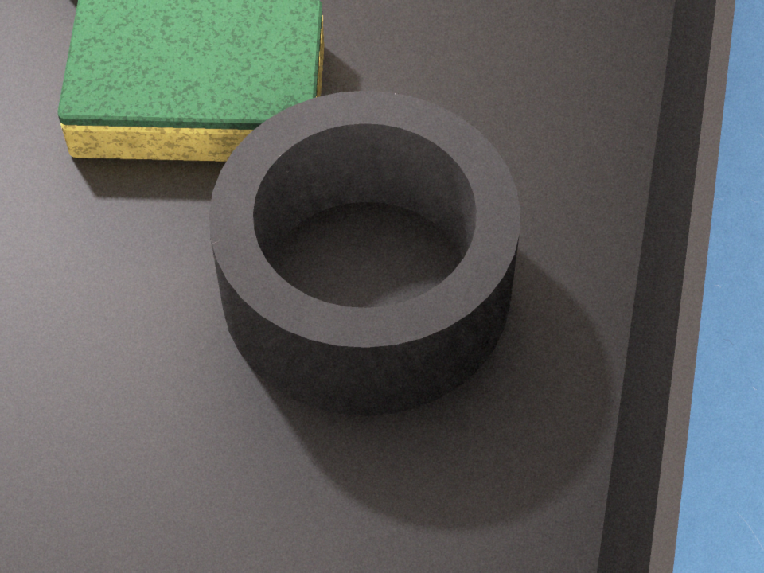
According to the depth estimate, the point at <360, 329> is 19.5 inches from the camera.
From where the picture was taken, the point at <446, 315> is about 19.6 inches away.
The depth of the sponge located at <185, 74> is 22.8 inches.
